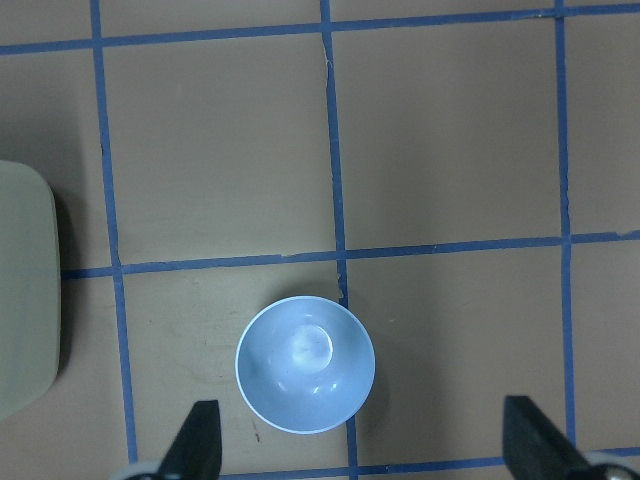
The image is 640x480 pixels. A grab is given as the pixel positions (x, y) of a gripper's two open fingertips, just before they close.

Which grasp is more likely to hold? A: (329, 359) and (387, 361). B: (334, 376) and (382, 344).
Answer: A

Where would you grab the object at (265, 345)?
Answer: [[222, 353], [284, 349]]

